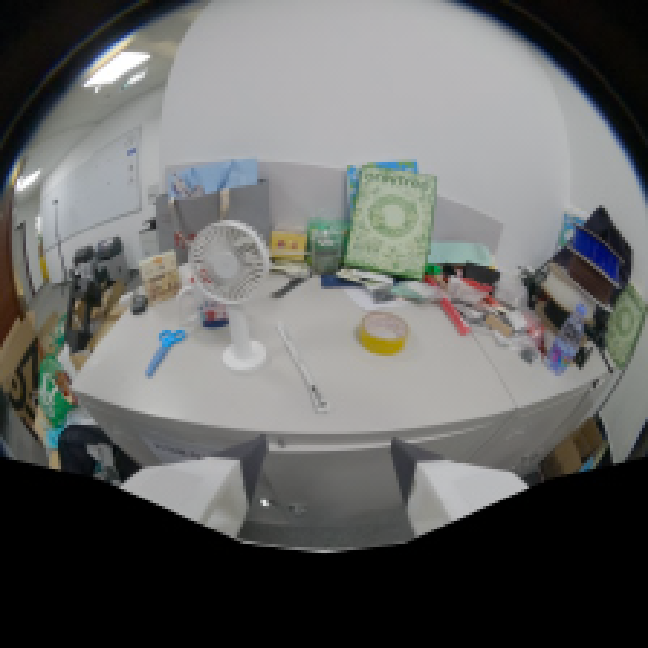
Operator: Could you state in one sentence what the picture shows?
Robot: The picture shows a light-coloured desk holding a fan, scissors, a roll of tape and many assorted items, viewed through a fisheye lens.
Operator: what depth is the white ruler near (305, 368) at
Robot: 0.373m
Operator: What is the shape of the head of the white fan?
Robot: Round
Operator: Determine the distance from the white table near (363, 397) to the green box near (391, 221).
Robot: 0.461m
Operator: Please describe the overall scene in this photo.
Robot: The photo is a wide, fisheye view of a cluttered work surface in an indoor room, with parts of the gripper visible at the lower edge. Several everyday items lie in the open area at the front, while packages and assorted objects are crowded along the back and right side. A whiteboard and ceiling lights can be seen in the background on the left.
